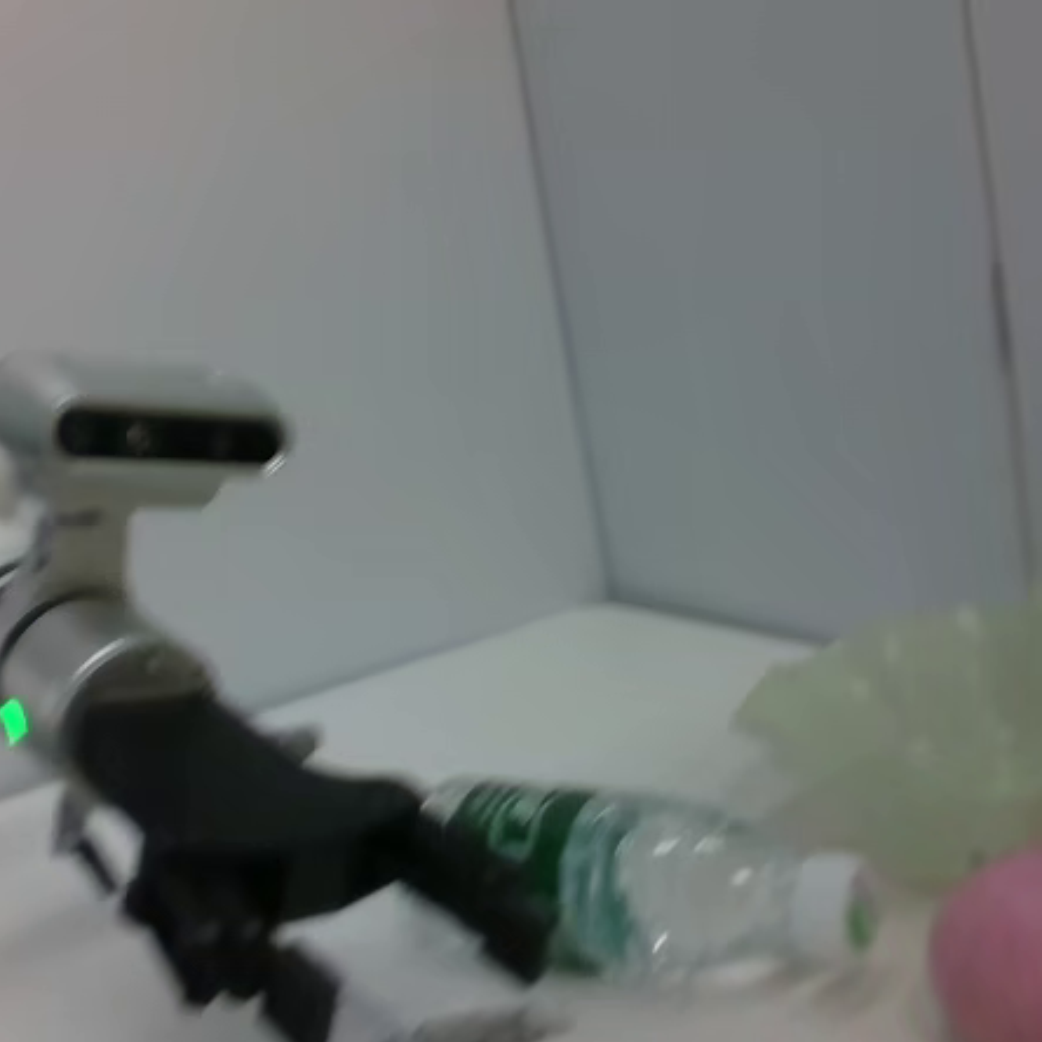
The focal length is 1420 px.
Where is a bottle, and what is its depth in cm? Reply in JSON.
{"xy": [670, 892], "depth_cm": 46.8}
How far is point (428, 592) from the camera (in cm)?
98.0
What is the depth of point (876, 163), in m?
0.689
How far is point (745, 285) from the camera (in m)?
0.804
